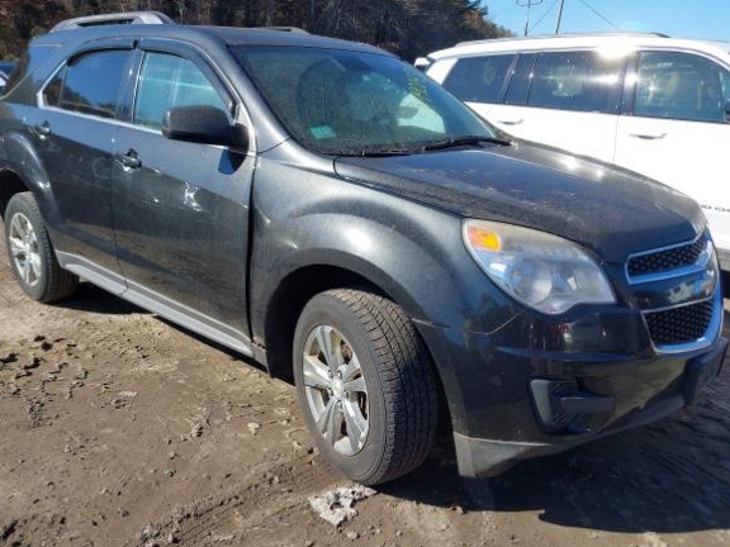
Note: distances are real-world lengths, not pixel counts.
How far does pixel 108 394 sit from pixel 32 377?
1.61 feet

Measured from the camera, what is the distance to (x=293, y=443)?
10.1ft

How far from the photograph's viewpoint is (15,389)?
353 centimetres

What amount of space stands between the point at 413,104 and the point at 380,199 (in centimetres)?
128

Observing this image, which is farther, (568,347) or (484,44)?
(484,44)

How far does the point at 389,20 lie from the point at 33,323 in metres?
30.7

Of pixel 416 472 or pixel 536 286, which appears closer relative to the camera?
pixel 536 286

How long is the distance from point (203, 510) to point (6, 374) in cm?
174

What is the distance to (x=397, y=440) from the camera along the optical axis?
2.50 meters

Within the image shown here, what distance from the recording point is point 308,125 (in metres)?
3.09

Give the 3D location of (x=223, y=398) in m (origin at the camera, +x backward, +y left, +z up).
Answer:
(-3.49, 0.72, -0.64)

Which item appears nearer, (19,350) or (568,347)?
(568,347)

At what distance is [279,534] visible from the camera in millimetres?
2492

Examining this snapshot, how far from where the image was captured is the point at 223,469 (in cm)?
287

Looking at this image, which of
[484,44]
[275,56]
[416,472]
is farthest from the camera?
[484,44]

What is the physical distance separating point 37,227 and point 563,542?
12.2 ft

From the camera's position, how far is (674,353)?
2433 millimetres

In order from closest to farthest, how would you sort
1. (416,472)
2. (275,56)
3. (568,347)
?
(568,347)
(416,472)
(275,56)

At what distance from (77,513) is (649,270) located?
2303 millimetres

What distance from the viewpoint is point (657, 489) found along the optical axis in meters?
2.82

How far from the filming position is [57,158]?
4154mm

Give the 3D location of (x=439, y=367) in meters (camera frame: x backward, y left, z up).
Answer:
(-2.40, -0.26, -0.33)

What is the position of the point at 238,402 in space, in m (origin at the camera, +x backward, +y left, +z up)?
(-3.46, 0.64, -0.65)
